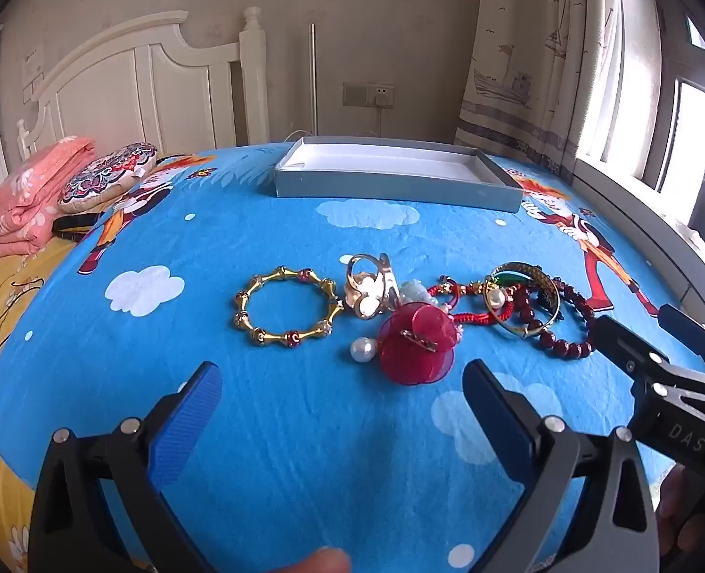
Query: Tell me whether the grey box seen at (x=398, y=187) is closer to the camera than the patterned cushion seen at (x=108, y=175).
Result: yes
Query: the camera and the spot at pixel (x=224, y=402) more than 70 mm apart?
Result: yes
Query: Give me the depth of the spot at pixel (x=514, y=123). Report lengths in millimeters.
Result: Close to 590 mm.
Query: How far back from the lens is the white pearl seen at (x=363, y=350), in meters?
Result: The depth is 0.152 m.
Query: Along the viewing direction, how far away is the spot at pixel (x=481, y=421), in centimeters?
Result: 9.3 cm or so.
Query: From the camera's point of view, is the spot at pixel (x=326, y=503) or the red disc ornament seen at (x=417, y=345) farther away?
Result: The red disc ornament seen at (x=417, y=345) is more distant.
